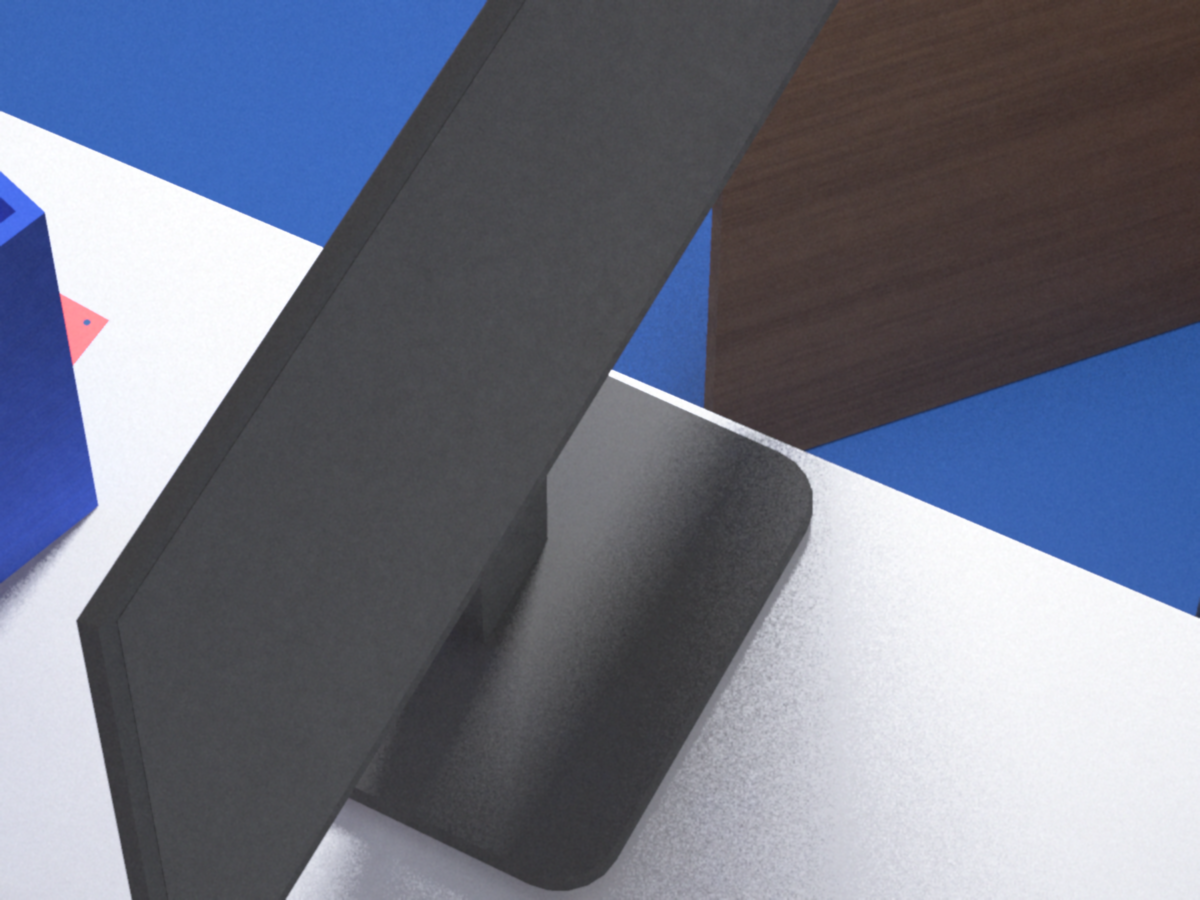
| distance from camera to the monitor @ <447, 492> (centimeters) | 169 |
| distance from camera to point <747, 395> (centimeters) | 276 |
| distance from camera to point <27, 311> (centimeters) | 177 |
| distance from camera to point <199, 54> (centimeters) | 299 |
